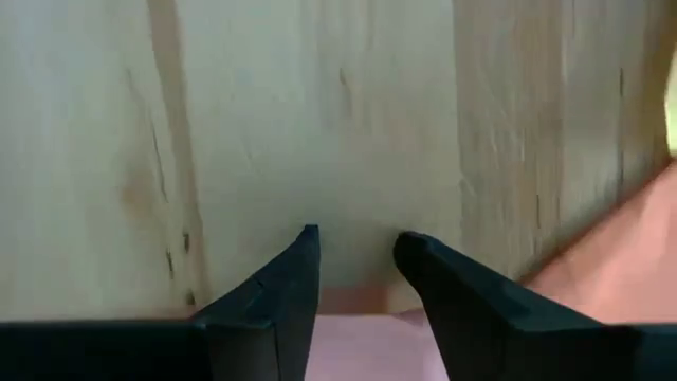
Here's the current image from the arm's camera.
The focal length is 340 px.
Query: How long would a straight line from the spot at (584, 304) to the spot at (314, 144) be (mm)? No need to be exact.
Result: Somewhere around 90 millimetres.
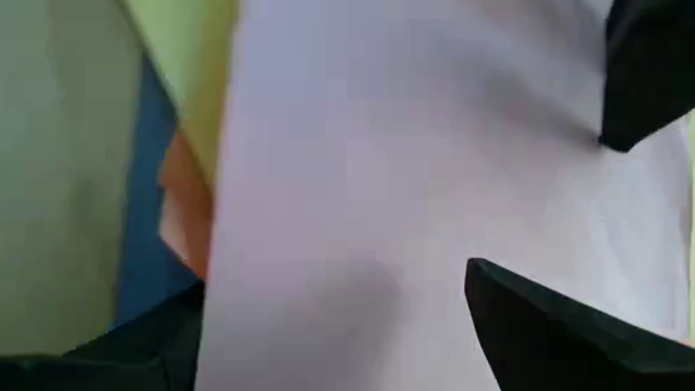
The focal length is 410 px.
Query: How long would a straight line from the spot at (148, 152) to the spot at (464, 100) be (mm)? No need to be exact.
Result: Somewhere around 110 millimetres.
